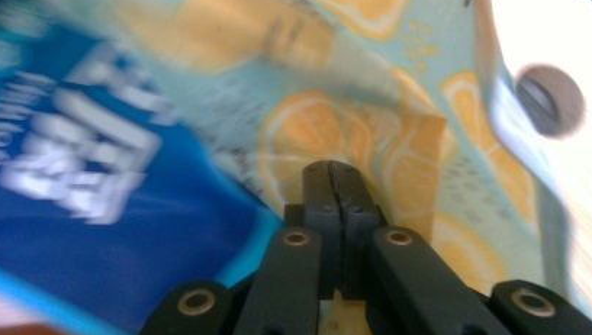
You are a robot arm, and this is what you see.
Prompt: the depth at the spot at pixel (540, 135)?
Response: 19.6 centimeters

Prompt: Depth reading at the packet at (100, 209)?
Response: 11.2 centimeters

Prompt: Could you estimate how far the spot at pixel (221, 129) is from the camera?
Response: 10.6 centimeters

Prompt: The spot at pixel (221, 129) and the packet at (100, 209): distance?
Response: 5.2 centimeters

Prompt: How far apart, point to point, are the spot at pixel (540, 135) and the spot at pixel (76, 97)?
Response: 24.4 centimeters

